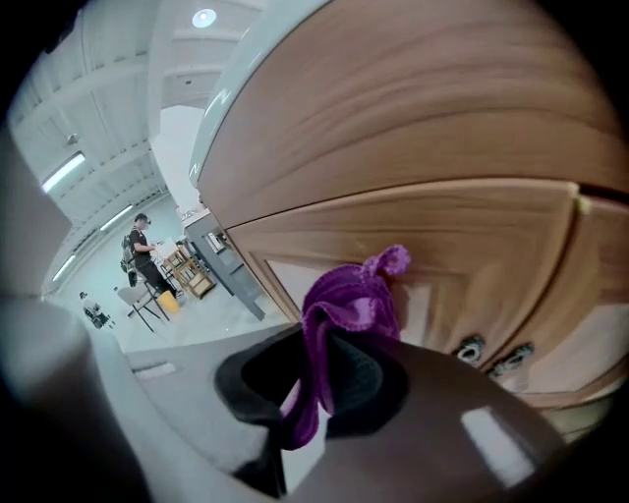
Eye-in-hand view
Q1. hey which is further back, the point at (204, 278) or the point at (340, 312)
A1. point at (204, 278)

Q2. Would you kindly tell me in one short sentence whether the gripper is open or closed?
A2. The gripper appears to be closed on a purple cloth.

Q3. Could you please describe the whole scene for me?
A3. A dark gripper holds a bunched purple cloth in front of wooden cabinet doors with metal handles. In the background is a large, bright room with ceiling lights, where a person in dark clothes and a cap stands near a chair and some shelves. The view is strongly curved, with dark corners around the edge.

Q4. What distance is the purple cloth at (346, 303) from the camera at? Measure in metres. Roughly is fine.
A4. 0.10

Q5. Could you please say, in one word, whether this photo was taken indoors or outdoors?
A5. Indoors

